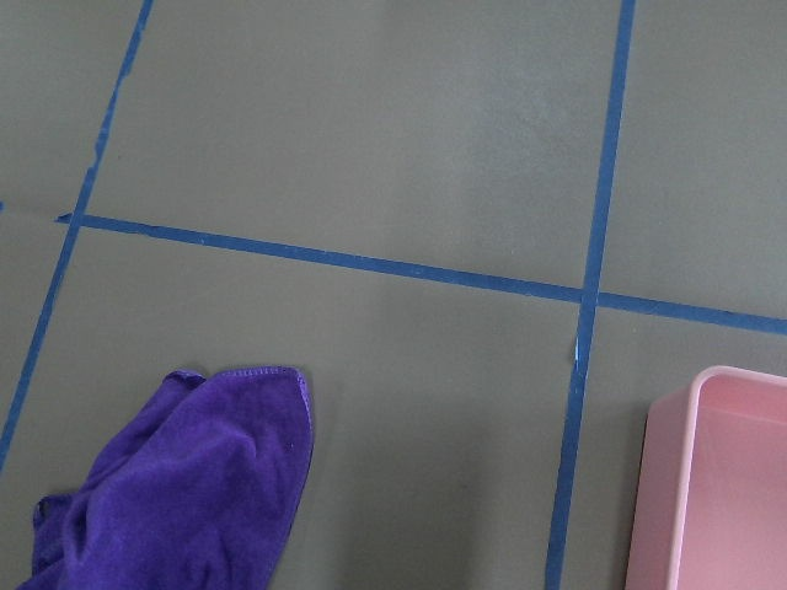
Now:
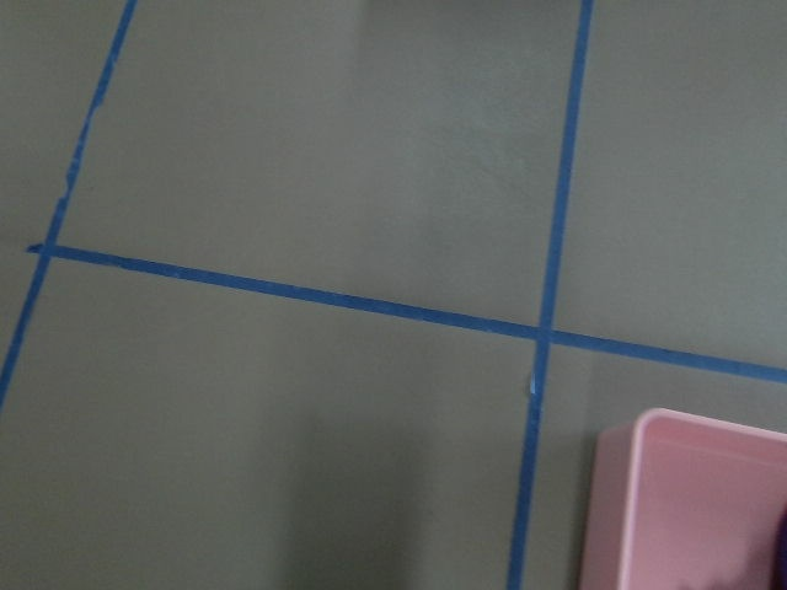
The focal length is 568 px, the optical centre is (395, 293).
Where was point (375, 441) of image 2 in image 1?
[406, 411]
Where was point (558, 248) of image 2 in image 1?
[604, 204]
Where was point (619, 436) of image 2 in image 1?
[673, 401]
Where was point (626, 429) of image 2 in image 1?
[682, 392]
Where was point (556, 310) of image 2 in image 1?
[602, 270]
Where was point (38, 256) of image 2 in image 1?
[68, 225]
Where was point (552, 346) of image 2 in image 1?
[598, 308]
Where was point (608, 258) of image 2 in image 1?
[660, 213]
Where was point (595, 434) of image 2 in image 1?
[646, 403]
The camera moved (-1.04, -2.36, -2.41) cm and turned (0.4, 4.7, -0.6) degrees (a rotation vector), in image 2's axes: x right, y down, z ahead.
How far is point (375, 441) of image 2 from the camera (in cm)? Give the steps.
In image 1: (406, 411)
Lens distortion: small
Without the rotation = (406, 411) rotated by (-0.4, -4.7, 0.6) degrees = (358, 415)
Disparity in y = 415 - 441 = -26 px
Pixels from centre = 415 - 293 = 122 px
Depth = (focal length · move down - pixels from centre · move ahead) / disparity = (568 · (-2.36) - 122 · (-2.41)) / (-26) = (-1340.48 - (-294.02)) / (-26) = -1046.46 / (-26) = 40.2 cm
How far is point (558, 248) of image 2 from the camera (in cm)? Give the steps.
In image 1: (604, 204)
Lens distortion: small
Without the rotation = (604, 204) rotated by (-0.4, -4.7, 0.6) degrees = (553, 212)
Disparity in y = 212 - 248 = -36 px
Pixels from centre = 212 - 293 = -81 px
Depth = (focal length · move down - pixels from centre · move ahead) / disparity = (568 · (-2.36) - (-81) · (-2.41)) / (-36) = (-1340.48 - 195.21) / (-36) = -1535.69 / (-36) = 42.7 cm
